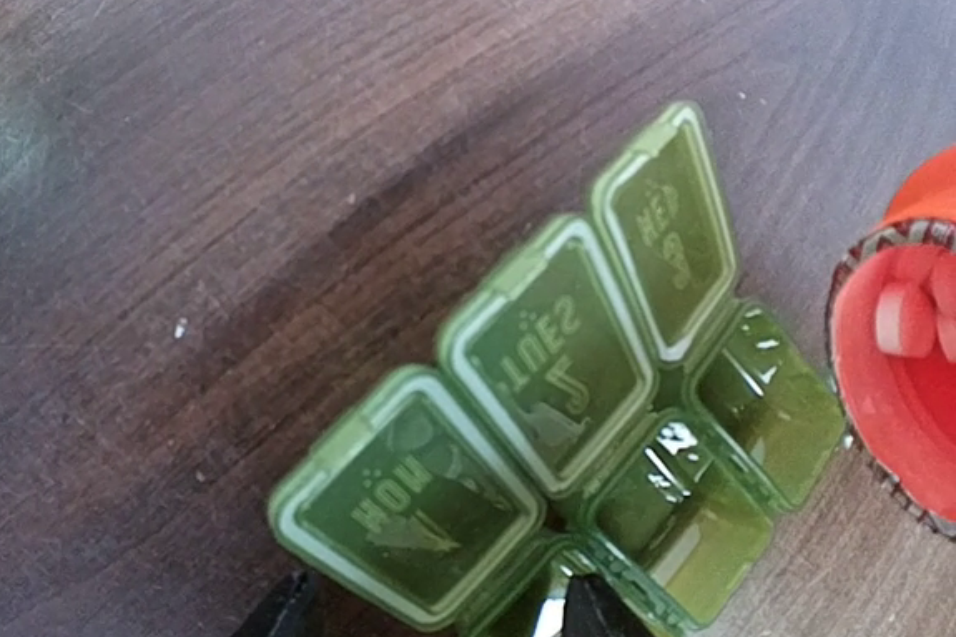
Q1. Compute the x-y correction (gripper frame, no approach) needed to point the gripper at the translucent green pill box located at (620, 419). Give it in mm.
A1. 29 millimetres to the right, then 33 millimetres up

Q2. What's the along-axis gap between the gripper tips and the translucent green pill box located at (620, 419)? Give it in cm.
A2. approx. 1.2 centimetres

